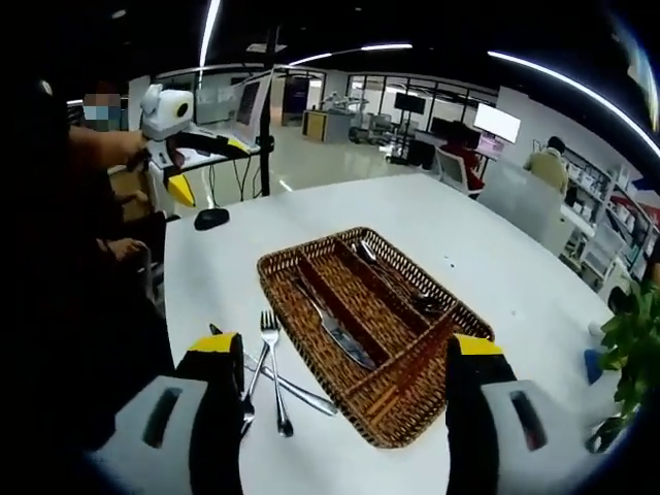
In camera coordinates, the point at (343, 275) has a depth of 414 mm.
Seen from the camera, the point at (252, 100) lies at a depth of 566 mm.
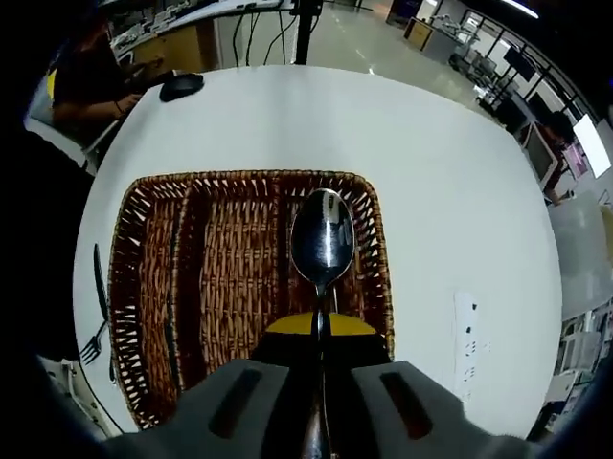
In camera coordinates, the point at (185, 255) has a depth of 147 mm.
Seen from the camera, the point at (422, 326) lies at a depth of 185 mm.
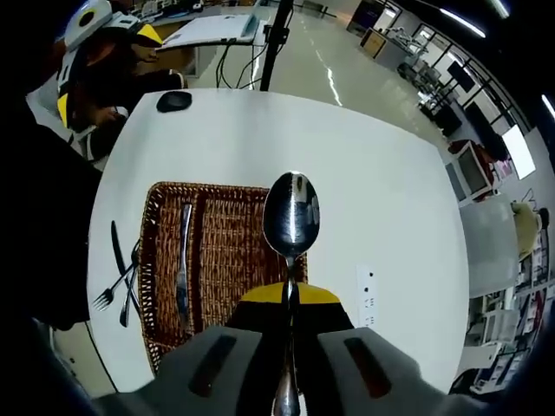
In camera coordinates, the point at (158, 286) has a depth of 222 mm.
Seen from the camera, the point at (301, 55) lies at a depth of 2325 mm.
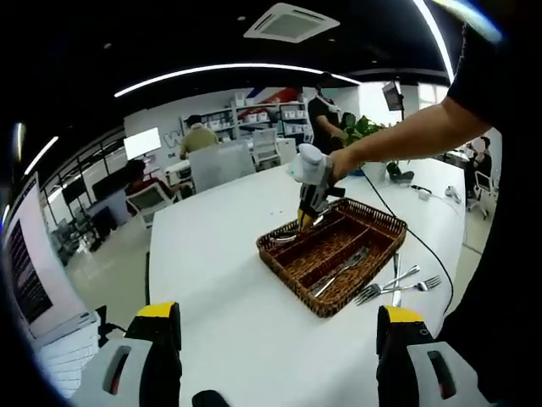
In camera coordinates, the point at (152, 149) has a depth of 2218 mm.
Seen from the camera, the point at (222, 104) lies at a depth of 4483 mm.
